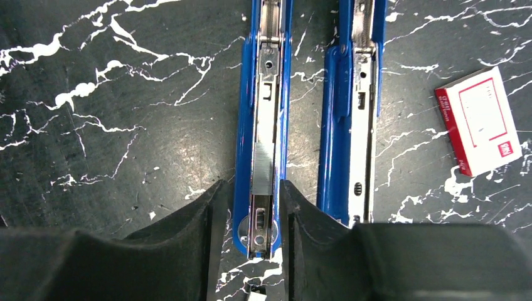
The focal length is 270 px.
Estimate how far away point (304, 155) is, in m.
0.196
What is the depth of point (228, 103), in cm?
18.8
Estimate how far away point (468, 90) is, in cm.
18.5
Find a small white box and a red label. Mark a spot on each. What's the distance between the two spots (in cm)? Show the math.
Small white box: pixel (472, 98), depth ≈ 18.6 cm
Red label: pixel (505, 147), depth ≈ 19.2 cm
Gap across the image ≈ 4.4 cm
Depth gap = 19.2 - 18.6 = 0.6 cm
Total distance = √(gap across the image² + depth gap²) = √(4.4² + 0.6²) = 4.4 cm
